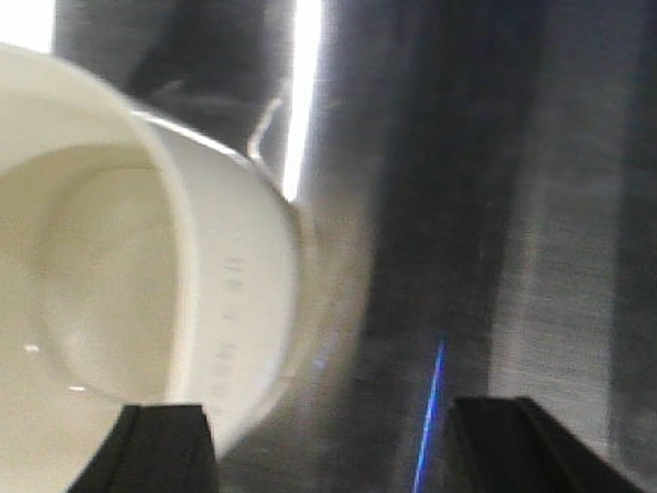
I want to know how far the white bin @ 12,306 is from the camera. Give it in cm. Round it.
28
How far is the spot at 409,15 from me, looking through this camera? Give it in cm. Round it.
27
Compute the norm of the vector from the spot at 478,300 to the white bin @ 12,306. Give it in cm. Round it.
17
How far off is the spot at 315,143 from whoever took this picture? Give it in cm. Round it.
27
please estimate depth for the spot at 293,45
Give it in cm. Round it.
27
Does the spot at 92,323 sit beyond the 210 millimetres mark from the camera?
Yes
